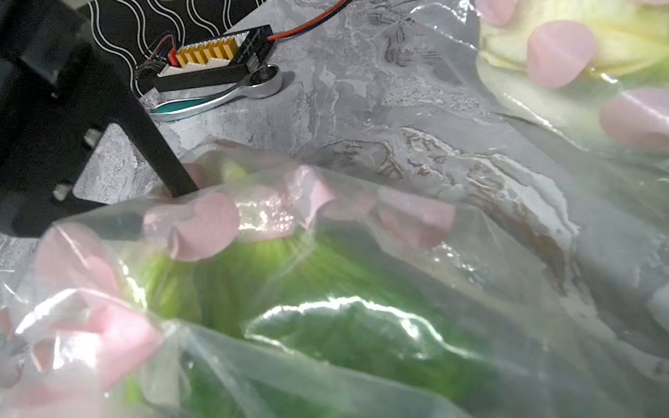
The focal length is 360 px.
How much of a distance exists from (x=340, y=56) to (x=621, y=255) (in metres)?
0.241

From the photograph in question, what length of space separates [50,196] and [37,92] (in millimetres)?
34

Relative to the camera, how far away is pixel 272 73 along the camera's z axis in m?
0.321

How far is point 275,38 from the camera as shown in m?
0.378

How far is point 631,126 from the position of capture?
178 millimetres

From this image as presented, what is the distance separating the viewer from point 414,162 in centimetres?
23.8

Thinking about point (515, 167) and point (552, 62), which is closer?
point (552, 62)

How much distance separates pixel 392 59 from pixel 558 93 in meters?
0.144

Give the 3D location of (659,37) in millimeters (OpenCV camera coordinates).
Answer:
(115, -58, 165)

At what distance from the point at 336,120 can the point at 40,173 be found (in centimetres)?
20.7

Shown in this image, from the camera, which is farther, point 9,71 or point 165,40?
point 165,40

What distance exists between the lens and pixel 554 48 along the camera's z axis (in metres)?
0.182

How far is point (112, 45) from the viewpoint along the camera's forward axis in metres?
0.422

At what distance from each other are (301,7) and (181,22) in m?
0.182

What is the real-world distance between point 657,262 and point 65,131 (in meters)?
0.235

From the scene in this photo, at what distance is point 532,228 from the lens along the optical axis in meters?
0.195

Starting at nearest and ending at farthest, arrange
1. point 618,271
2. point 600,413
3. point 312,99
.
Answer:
point 600,413, point 618,271, point 312,99

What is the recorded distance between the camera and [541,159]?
0.218 m

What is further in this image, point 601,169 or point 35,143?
point 601,169

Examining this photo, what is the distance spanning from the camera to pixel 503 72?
0.215 meters

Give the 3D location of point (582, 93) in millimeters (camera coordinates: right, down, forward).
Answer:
(103, -46, 186)

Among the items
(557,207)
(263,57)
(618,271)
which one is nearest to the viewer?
(618,271)

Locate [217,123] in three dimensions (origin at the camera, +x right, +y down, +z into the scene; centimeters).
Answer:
(-11.0, -7.5, 32.4)
